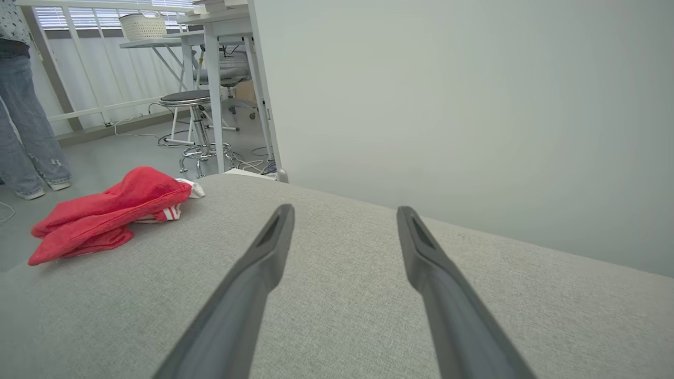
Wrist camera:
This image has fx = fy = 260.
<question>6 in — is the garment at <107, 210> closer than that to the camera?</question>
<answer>no</answer>
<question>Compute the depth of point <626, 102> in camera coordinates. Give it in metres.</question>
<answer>0.386 m, roughly.</answer>
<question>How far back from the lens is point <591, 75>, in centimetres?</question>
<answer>The camera is 39.6 cm from point <591, 75>.</answer>
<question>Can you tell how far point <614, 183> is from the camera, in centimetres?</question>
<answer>I'd estimate 43.7 cm.</answer>
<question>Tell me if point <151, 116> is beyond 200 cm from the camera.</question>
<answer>yes</answer>
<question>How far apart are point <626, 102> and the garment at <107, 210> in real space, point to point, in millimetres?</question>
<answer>The distance is about 831 mm.</answer>
